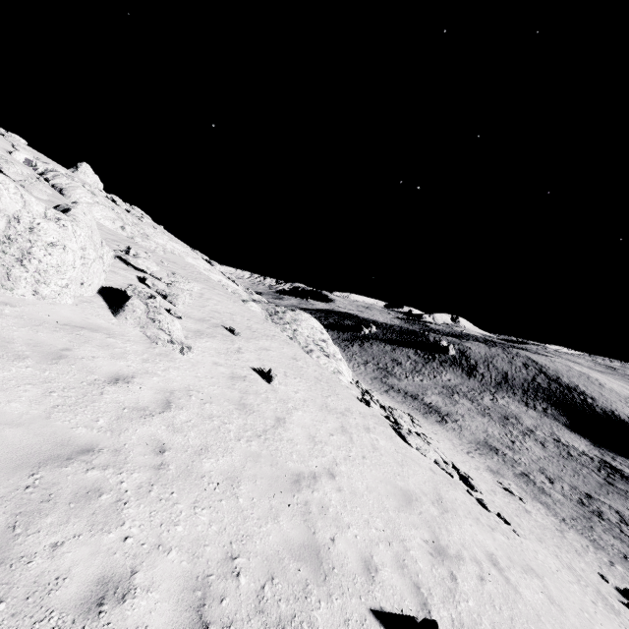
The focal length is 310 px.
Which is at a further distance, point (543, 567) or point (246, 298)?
point (246, 298)

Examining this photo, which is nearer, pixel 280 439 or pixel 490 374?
pixel 280 439

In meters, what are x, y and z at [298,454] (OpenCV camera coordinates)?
(-0.41, 3.51, 7.88)

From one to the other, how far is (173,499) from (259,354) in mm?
8836

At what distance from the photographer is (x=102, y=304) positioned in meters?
9.30

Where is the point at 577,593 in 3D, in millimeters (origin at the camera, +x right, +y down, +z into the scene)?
(9679, 10257, 11578)

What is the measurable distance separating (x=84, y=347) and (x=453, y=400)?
2373 inches

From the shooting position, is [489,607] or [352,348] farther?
[352,348]

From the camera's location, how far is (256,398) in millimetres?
9453

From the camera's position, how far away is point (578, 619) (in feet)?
28.9

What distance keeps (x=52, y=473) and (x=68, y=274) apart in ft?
18.0

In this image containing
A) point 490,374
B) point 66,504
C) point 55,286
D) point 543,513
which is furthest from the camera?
point 490,374

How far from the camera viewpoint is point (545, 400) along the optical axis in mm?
65750

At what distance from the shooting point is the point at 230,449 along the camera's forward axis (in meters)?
6.56

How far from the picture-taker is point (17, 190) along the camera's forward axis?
7.58 meters

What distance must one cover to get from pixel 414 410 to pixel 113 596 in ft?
154

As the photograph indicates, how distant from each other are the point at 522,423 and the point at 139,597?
64.0 m

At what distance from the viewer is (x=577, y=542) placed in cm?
2045

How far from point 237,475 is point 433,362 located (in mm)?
76981

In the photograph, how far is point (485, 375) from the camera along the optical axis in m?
72.9

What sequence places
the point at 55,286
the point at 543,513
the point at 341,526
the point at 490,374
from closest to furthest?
the point at 341,526 → the point at 55,286 → the point at 543,513 → the point at 490,374

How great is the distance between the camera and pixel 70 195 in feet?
60.4

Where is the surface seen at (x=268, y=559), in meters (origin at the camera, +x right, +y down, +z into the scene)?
(-0.68, 3.65, 4.68)
